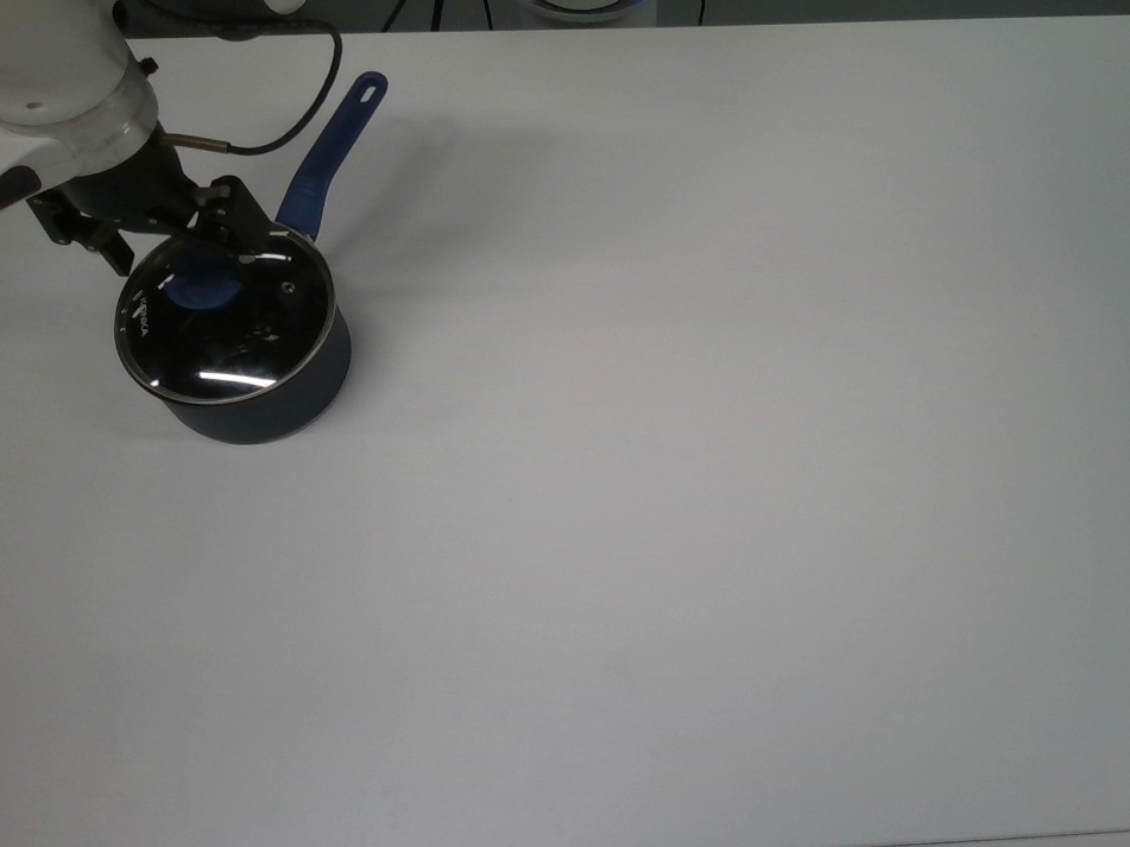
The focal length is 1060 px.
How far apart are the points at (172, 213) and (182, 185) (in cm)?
2.5
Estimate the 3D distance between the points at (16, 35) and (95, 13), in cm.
5.1
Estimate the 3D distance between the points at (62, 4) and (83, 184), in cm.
13.5
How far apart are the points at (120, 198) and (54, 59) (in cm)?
12.1
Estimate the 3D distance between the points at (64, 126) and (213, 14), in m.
0.112
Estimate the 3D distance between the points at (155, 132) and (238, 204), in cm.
7.1
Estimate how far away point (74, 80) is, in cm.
58.1
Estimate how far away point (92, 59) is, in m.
0.584
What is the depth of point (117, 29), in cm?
61.1
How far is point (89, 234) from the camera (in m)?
0.740
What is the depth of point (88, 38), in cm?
57.5
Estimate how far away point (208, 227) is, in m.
0.747
